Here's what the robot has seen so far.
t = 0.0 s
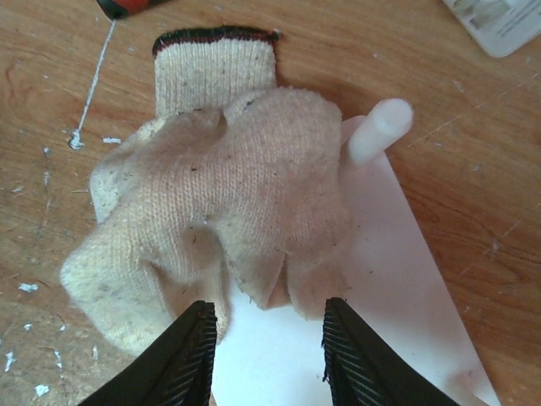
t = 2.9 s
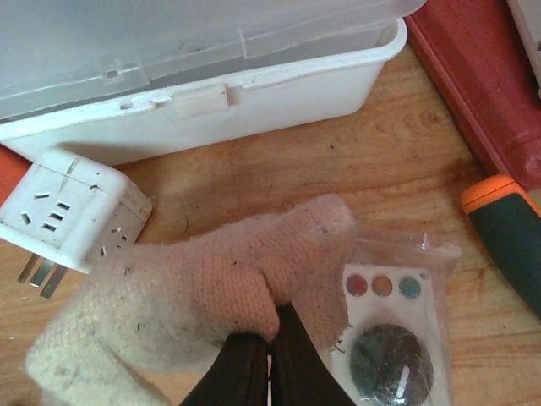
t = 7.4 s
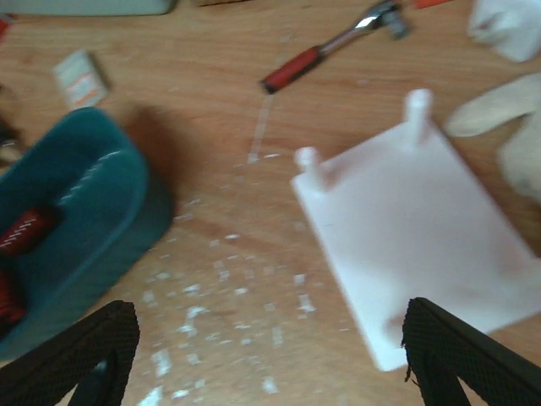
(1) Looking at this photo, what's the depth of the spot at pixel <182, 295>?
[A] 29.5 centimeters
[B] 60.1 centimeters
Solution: A
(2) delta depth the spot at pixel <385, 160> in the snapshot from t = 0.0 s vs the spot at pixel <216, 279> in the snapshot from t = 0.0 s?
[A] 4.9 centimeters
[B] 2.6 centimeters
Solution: B
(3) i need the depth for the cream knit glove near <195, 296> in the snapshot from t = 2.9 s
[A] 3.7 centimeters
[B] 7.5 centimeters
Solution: B
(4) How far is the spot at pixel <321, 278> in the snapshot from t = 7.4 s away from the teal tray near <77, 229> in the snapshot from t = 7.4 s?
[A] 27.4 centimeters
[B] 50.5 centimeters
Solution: A
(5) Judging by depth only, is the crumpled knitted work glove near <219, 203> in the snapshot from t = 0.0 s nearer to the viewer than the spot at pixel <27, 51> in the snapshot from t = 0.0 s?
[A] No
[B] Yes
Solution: B
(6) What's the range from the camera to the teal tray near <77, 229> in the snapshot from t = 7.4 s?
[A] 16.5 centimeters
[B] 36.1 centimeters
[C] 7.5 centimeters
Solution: B
